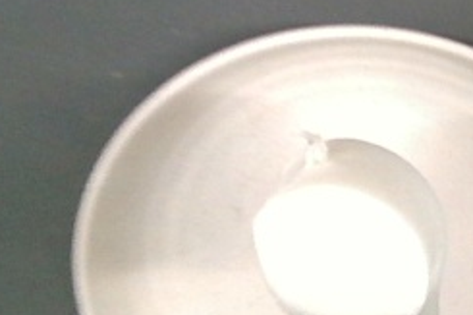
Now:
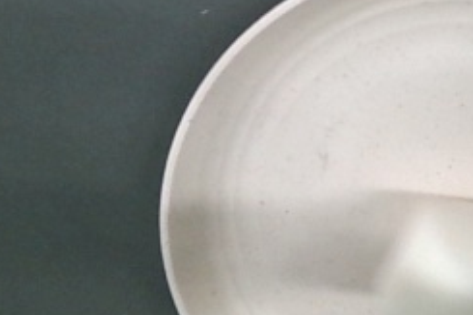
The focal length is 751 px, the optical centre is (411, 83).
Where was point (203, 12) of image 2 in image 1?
[114, 74]
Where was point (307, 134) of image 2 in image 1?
[221, 189]
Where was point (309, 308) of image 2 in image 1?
out of view
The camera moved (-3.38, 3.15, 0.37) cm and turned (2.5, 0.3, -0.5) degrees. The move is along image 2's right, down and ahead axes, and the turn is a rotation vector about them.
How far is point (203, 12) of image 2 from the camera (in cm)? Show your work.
In image 1: (114, 74)
Lens distortion: small
Corrected for the turn = (114, 74) rotated by (-2.5, -0.3, 0.5) degrees = (109, 104)
Parallax in x = 109 − 203 = -94 px
Pixels from centre = 109 − 411 = -302 px
Depth = (focal length × move right − pixels from centre × move ahead) ÷ parallax = (751 × (-3.38) − (-302) × 0.37) ÷ (-94) = (-2538.38 − (-111.74)) ÷ (-94) = -2426.64 ÷ (-94) = 25.8 cm
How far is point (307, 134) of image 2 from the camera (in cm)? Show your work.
In image 1: (221, 189)
Lens distortion: small
Corrected for the turn = (221, 189) rotated by (-2.5, -0.3, 0.5) degrees = (214, 221)
Parallax in x = 214 − 307 = -93 px
Pixels from centre = 214 − 411 = -197 px
Depth = (focal length × move right − pixels from centre × move ahead) ÷ parallax = (751 × (-3.38) − (-197) × 0.37) ÷ (-93) = (-2538.38 − (-72.89)) ÷ (-93) = -2465.49 ÷ (-93) = 26.5 cm
